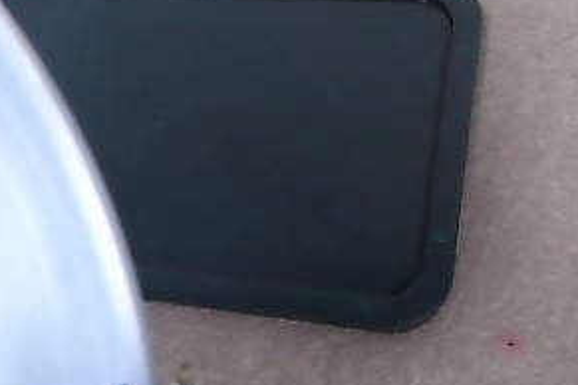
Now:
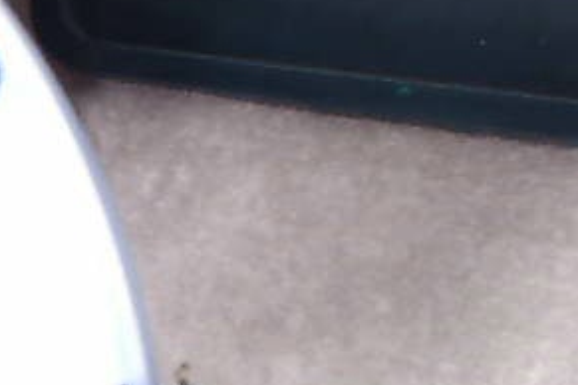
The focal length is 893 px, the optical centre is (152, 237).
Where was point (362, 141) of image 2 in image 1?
hidden
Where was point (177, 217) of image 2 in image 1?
out of view
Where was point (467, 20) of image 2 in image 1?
[141, 231]
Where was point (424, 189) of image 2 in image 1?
hidden
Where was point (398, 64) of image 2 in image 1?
hidden
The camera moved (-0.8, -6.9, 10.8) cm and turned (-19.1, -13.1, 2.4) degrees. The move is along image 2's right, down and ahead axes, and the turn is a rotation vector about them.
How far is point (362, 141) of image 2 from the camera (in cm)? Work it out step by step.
Same point in image 1: hidden, so can't triangulate
Depth by eye ≈ 25.7 cm
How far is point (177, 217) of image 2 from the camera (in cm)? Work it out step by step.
Same point in image 1: out of view, so can't triangulate
Depth by eye ≈ 28.0 cm
